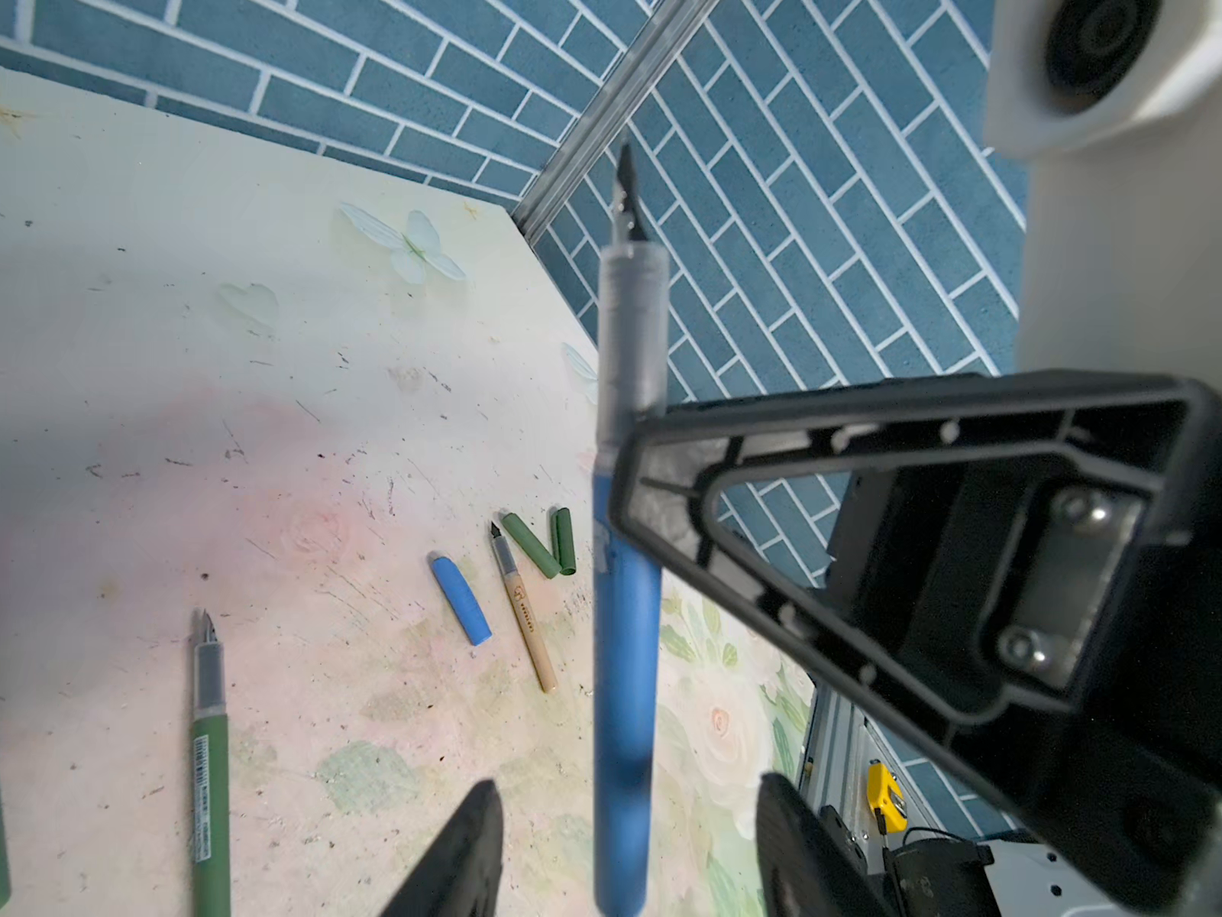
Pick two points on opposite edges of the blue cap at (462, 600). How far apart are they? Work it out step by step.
Real span ≈ 5.9 cm
Edges: (438, 555), (484, 641)
Span in pixels = √((484 - 438)² + (641 - 555)²) = 98 px
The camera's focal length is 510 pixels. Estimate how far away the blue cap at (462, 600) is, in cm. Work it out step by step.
Distance = focal length × real span / span in pixels = 510 × 5.9 / 98 = 30.7 cm
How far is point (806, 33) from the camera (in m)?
0.522
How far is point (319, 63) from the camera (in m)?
0.382
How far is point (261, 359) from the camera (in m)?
0.312
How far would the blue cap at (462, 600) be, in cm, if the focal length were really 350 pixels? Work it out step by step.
Distance = focal length × real span / span in pixels = 350 × 5.9 / 98 = 21.1 cm
